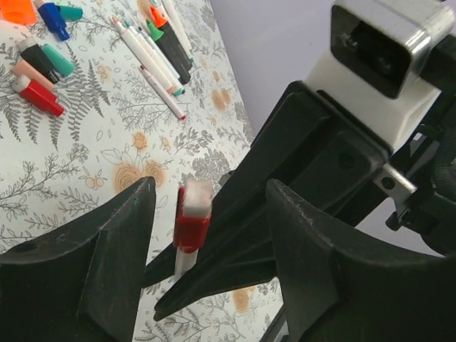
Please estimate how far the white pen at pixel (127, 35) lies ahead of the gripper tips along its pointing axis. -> The remaining forward travel before the fingers are even with the white pen at pixel (127, 35) is 26.7 centimetres.
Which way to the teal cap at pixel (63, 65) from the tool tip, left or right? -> To grasp the teal cap at pixel (63, 65), the jaws have to slide left.
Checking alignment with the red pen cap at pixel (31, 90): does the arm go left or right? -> The side of the gripper that the red pen cap at pixel (31, 90) is on is the left.
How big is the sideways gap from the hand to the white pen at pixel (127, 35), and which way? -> The left/right gap between the gripper fingers and the white pen at pixel (127, 35) measures 10.0 centimetres left.
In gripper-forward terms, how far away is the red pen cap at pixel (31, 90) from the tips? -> For the fingertips to be even with the red pen cap at pixel (31, 90), the arm must advance 11.3 centimetres.
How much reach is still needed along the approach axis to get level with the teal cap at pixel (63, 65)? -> In the pointing direction, the distance still to close between the jaws and the teal cap at pixel (63, 65) is 16.0 centimetres.
